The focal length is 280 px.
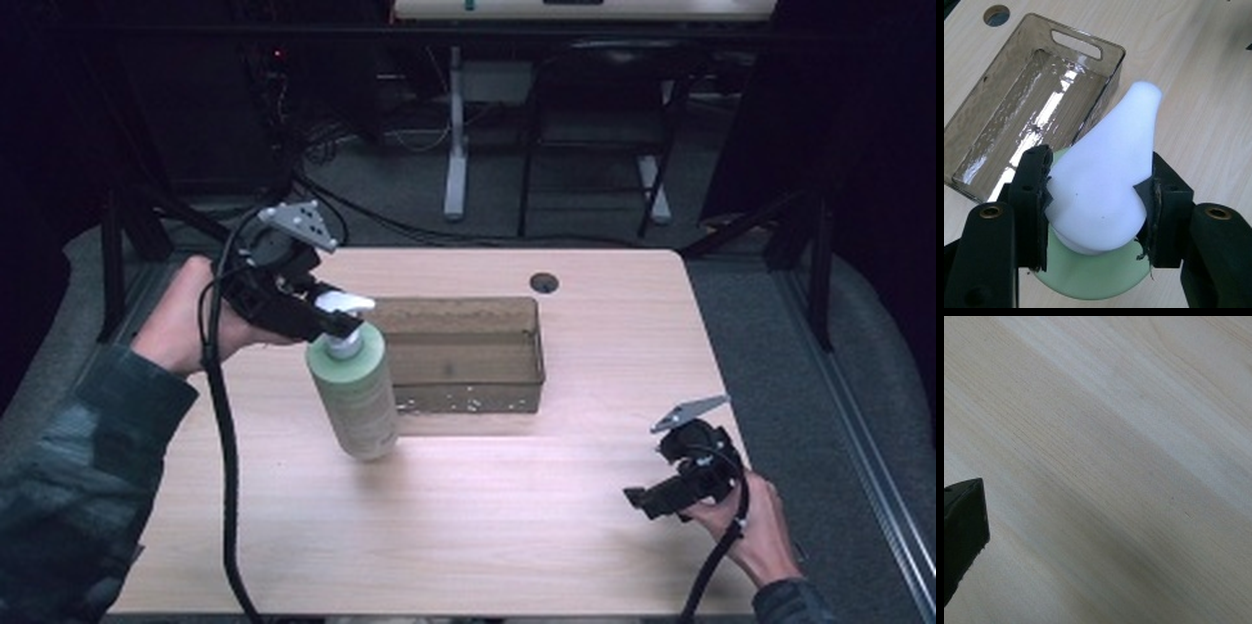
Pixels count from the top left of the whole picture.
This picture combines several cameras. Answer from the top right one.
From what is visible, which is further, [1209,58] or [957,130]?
[1209,58]

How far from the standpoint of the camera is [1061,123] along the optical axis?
415 mm

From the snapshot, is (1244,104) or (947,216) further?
(1244,104)

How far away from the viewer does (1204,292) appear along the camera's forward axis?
0.07 m

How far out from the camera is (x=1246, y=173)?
1.311 ft

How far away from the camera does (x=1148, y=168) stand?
9.8 cm

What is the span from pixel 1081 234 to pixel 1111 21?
46.5cm

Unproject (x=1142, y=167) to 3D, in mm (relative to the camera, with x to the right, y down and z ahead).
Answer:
(14, 5, 96)

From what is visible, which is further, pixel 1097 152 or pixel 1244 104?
pixel 1244 104

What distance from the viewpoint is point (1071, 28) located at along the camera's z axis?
0.37m

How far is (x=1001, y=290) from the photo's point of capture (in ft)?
0.15

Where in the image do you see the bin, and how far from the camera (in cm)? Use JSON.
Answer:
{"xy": [985, 104], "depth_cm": 38.4}

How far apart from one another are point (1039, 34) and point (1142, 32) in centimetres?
17.2

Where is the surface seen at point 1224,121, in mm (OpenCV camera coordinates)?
(179, -47, 424)

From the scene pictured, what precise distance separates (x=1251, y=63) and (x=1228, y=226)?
46.3 cm

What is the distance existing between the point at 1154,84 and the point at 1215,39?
130 millimetres

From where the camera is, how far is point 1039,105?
422 millimetres

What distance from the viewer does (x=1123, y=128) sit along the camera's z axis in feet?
0.32
